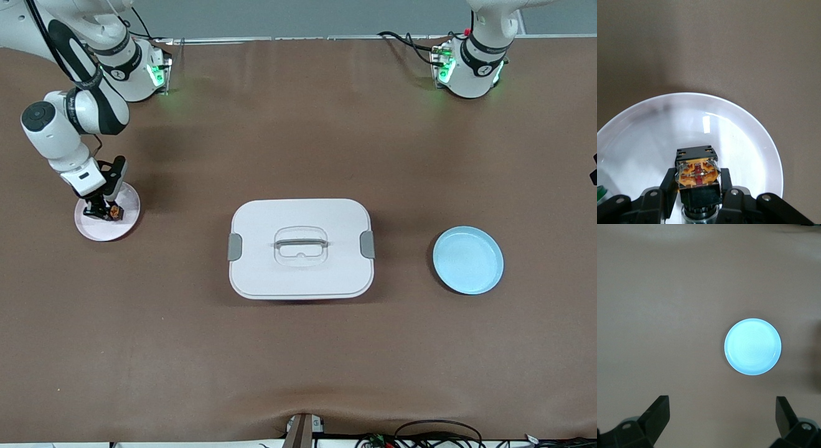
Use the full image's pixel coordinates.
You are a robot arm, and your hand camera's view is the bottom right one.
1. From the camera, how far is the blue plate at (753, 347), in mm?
604mm.
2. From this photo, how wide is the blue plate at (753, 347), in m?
Roughly 0.187m.
